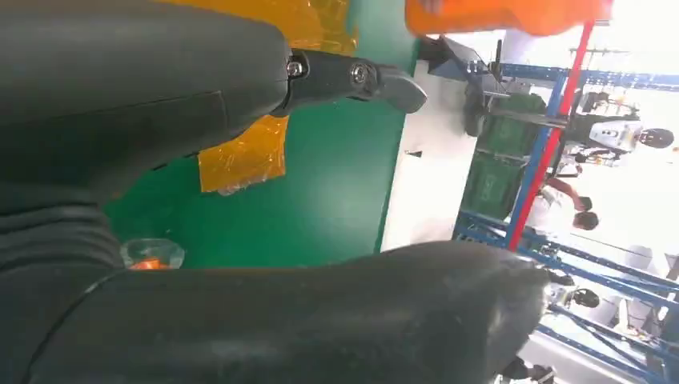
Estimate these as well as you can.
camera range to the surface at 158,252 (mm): 366
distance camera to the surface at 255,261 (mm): 502
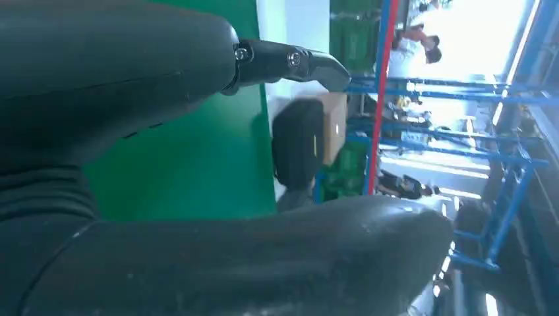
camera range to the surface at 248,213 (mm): 838
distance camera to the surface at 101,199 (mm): 408
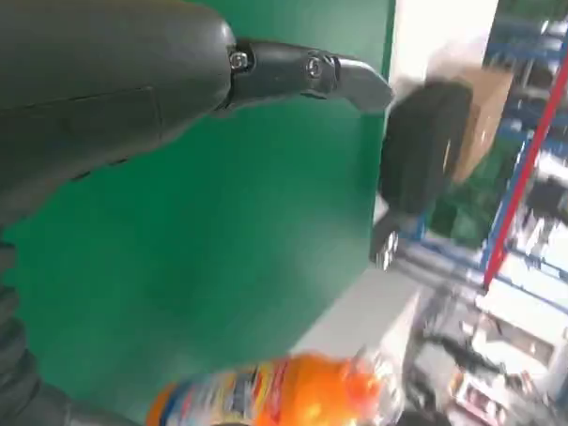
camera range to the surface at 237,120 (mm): 497
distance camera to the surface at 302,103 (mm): 585
